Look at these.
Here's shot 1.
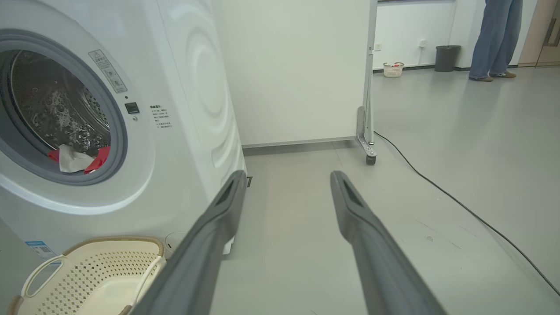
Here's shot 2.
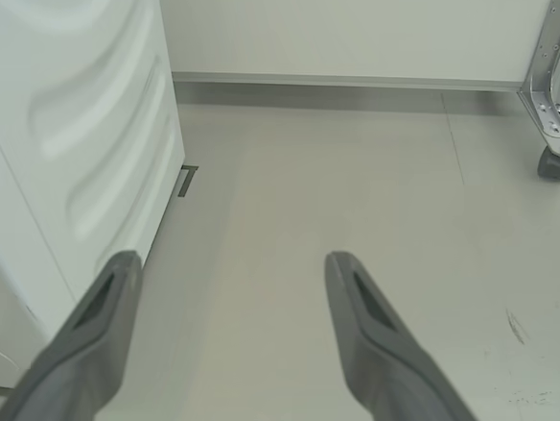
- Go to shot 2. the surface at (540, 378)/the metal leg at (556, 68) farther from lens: the metal leg at (556, 68)
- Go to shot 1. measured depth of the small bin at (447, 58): 2996mm
